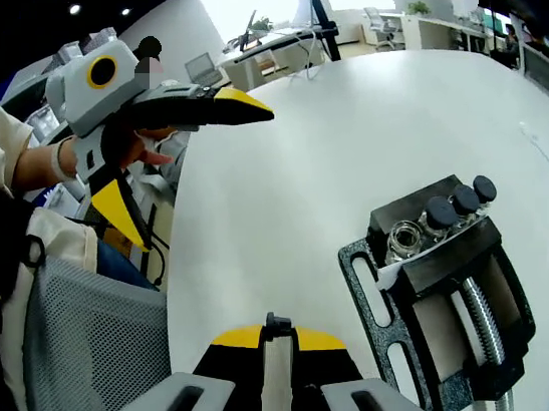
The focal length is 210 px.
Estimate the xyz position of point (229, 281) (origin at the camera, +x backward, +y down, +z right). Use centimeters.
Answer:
(-18.3, 6.9, -4.1)

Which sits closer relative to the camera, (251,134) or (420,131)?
(420,131)

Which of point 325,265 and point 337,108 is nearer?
point 325,265

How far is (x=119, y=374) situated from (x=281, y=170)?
29.7 centimetres

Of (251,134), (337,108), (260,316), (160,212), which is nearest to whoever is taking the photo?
(260,316)

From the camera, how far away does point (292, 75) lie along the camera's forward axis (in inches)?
18.87

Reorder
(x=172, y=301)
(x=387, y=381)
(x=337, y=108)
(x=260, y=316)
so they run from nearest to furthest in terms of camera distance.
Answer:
1. (x=387, y=381)
2. (x=260, y=316)
3. (x=172, y=301)
4. (x=337, y=108)

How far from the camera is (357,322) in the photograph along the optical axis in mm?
124

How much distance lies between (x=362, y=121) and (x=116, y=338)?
39.3 cm

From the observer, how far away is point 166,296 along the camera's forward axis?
0.21m

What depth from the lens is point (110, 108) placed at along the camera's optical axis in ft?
0.42

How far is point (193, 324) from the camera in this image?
16.6 cm

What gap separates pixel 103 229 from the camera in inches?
45.99

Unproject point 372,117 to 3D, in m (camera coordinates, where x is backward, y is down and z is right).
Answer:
(-0.255, -0.124, 0.135)

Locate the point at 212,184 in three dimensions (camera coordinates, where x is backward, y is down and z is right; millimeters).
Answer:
(-286, -29, -86)

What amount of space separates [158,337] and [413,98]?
1.582ft

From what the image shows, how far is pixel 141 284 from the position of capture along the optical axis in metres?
0.25

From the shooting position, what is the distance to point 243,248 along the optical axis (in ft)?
0.66

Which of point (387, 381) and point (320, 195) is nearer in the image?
point (387, 381)

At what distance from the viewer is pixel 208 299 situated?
0.18m

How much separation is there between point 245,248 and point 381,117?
0.24m

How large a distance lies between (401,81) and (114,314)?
560 millimetres

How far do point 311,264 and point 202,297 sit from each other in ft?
0.36
